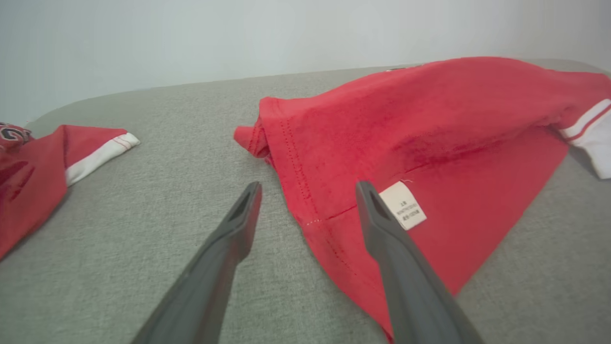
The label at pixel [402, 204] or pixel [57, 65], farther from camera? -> pixel [57, 65]
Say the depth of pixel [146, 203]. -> roughly 180 millimeters
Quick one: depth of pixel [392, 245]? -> roughly 77 millimeters
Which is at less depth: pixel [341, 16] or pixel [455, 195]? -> pixel [455, 195]
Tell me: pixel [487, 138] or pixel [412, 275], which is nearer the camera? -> pixel [412, 275]
